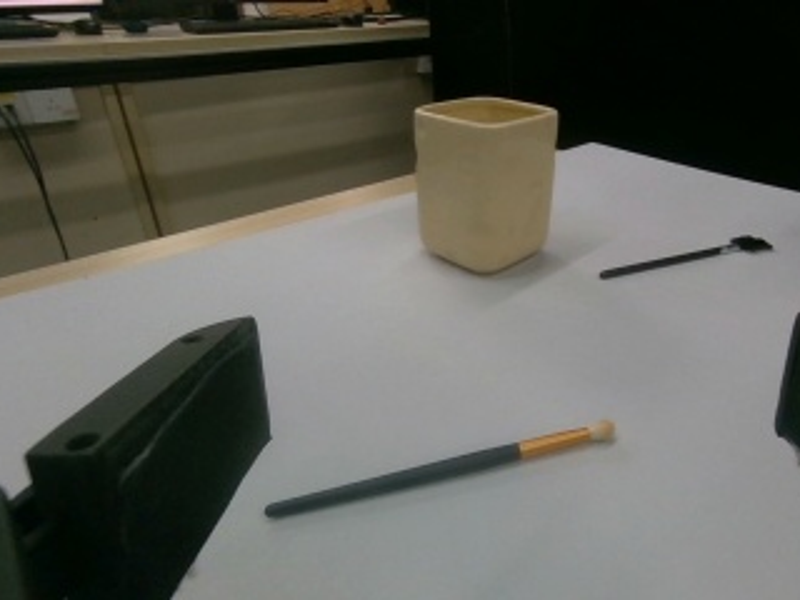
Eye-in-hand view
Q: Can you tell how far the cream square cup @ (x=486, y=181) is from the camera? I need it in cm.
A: Approx. 35.7 cm
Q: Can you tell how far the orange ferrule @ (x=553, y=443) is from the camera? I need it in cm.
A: Approx. 24.6 cm
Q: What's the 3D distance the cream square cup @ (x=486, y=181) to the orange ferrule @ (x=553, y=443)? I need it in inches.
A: Approx. 7.2 in
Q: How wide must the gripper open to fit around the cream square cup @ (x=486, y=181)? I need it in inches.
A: Approx. 3.9 in
